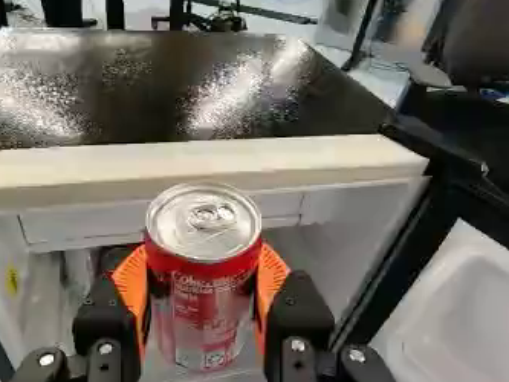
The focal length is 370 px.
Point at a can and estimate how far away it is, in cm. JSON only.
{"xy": [204, 306], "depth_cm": 18.1}
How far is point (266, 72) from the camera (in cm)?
47.3
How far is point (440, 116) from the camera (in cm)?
125.7
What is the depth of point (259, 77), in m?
0.46
